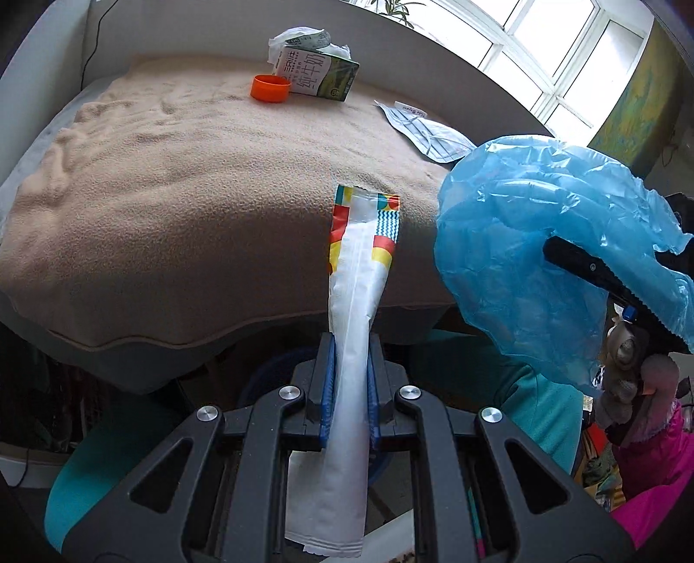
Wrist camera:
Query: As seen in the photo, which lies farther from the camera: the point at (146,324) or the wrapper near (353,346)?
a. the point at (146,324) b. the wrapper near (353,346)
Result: a
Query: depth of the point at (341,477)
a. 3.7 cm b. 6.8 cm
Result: b
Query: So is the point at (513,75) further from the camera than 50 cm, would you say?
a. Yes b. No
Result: a
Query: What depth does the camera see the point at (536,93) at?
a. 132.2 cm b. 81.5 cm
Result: a
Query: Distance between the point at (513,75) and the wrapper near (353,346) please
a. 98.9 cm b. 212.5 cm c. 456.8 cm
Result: b
